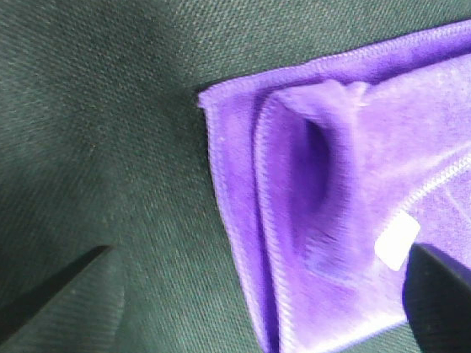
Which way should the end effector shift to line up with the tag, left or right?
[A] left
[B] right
B
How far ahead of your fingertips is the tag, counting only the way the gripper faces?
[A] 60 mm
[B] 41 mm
A
